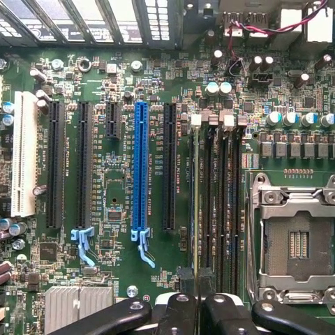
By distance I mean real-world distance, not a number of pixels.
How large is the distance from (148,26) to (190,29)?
0.124ft

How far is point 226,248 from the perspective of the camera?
197mm

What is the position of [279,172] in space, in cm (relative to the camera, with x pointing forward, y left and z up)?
(20.0, -8.3, -0.4)

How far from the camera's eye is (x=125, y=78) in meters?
0.207

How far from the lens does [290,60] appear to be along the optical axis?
20.2 cm

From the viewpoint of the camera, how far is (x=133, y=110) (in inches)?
8.09

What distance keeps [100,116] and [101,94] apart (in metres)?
0.017

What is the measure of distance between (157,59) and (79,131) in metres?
0.079

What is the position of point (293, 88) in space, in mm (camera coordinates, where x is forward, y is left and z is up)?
(202, -95, 60)

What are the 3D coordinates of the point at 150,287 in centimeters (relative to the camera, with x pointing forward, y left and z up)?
(20.0, 1.2, -8.8)

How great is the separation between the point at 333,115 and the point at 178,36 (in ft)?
0.409

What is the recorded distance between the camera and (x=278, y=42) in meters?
0.192

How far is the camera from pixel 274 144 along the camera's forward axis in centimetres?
19.8

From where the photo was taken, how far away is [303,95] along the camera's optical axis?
20.1cm

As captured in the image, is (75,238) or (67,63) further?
(67,63)

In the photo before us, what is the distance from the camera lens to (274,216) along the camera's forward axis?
0.191m

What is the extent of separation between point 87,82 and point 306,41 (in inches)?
6.13

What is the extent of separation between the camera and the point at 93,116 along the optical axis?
20.6cm

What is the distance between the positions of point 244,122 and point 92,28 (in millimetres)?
119
